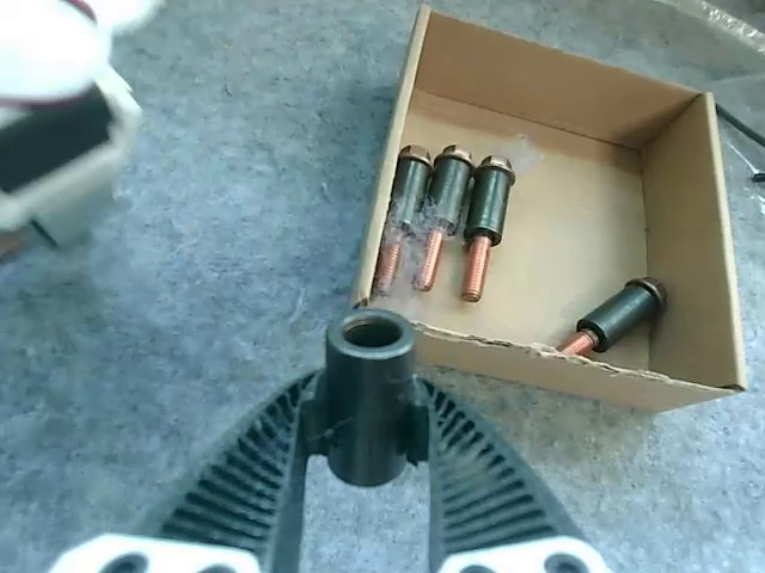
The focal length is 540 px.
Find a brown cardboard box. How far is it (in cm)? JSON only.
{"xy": [527, 90], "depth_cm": 28.3}
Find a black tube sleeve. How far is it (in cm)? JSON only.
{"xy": [365, 454], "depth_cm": 11.5}
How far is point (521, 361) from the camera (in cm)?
20.6
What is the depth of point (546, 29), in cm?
34.0
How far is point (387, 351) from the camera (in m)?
0.106
